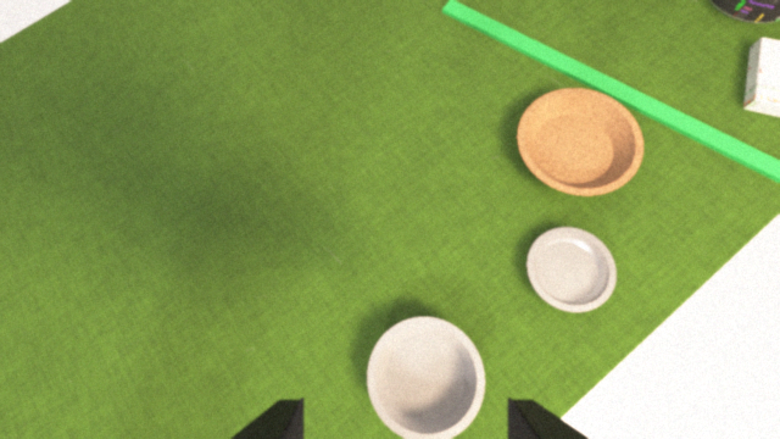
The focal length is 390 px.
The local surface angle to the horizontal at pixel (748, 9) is 90 deg.
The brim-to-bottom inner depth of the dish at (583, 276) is 0.8 cm.
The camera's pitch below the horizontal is 71 deg.
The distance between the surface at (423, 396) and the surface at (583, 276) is 13.0 cm.
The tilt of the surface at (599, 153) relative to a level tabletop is 0 deg.
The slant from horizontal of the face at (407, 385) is 0 deg.
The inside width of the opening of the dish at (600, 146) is 7.5 cm.
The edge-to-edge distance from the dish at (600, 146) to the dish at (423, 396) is 11.5 cm.
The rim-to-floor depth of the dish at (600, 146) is 1.2 cm.
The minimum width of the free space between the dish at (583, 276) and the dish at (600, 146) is 2.2 cm.
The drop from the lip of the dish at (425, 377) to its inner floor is 1.9 cm.
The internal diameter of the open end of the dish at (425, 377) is 6.0 cm.
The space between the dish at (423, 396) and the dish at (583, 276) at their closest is 5.5 cm.
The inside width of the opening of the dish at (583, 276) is 4.7 cm.
